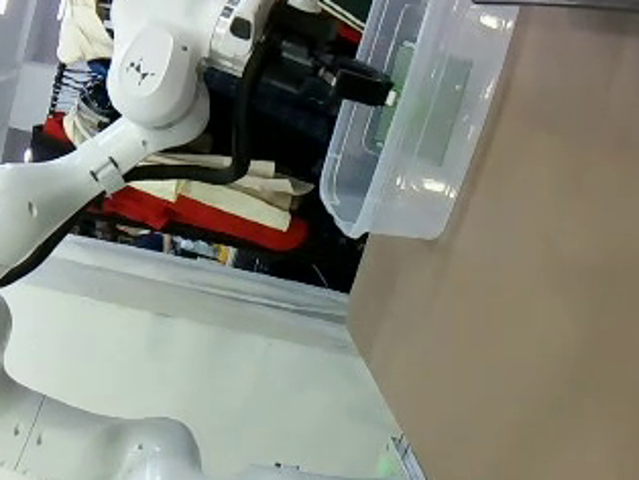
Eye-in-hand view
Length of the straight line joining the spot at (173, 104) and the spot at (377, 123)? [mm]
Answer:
Roughly 262 mm.
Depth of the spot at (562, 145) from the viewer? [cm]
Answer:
Roughly 60 cm.
